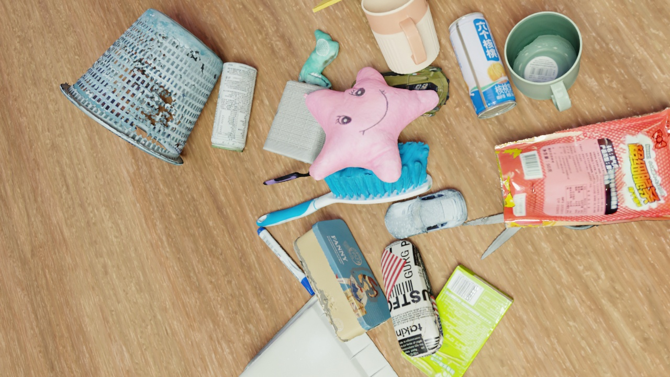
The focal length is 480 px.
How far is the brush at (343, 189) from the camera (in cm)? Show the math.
Edge pixels: (257, 219), (432, 183)
True span across the view ≈ 27.0 cm
Span in pixels = sqrt((432 - 257)^2 + (219 - 183)^2) = 179 px
Distance from the camera = focal length * true span / span in pixels = 480 * 27.0 / 179 = 72.4 cm
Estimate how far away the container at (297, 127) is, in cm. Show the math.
Edge pixels: (313, 85), (289, 158)
True span across the view ≈ 11.9 cm
Span in pixels = sqrt((313 - 289)^2 + (158 - 85)^2) = 77 px
Distance from the camera = focal length * true span / span in pixels = 480 * 11.9 / 77 = 74.2 cm
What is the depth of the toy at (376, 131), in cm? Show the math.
Edge pixels: (305, 103), (438, 103)
True span across the view ≈ 18.0 cm
Span in pixels = 438 - 305 = 133 px
Distance from the camera = focal length * true span / span in pixels = 480 * 18.0 / 133 = 65.0 cm
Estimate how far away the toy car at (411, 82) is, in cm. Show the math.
Edge pixels: (385, 79), (449, 80)
True span across the view ≈ 9.5 cm
Span in pixels = sqrt((449 - 385)^2 + (80 - 79)^2) = 64 px
Distance from the camera = focal length * true span / span in pixels = 480 * 9.5 / 64 = 71.2 cm
